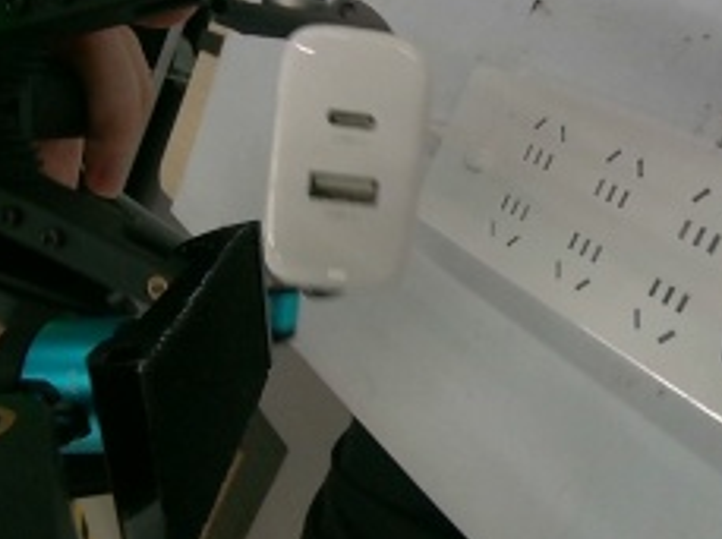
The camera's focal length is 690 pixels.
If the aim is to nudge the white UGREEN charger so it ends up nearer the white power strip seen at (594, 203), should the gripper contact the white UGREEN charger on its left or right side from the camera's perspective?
left
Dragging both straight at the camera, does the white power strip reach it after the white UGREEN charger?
yes
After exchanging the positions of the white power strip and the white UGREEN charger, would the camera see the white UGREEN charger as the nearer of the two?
no
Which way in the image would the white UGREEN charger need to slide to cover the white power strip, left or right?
right
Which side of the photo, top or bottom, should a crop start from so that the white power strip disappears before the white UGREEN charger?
bottom
